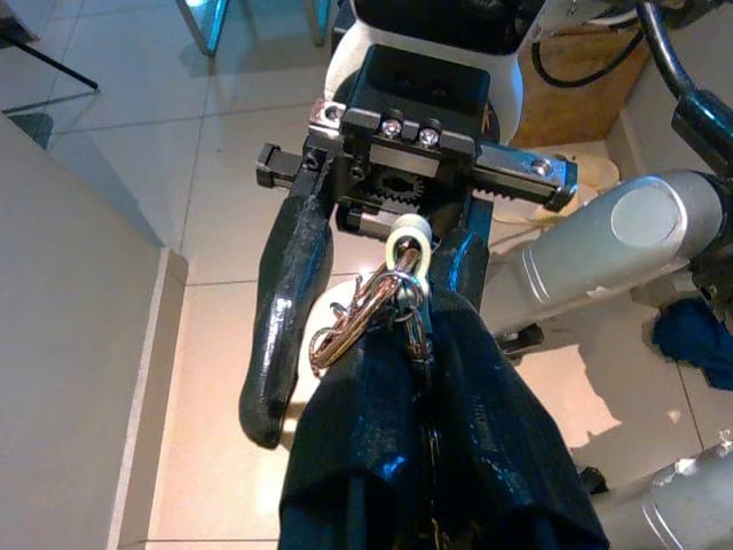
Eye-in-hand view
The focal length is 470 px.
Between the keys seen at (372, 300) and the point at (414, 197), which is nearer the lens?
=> keys seen at (372, 300)
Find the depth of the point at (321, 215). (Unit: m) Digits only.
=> 0.128
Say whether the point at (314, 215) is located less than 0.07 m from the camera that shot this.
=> no
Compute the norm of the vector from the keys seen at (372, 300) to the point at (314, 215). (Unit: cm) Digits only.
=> 5.3
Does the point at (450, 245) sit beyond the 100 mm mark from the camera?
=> yes
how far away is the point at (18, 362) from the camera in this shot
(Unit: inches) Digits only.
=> 25.7
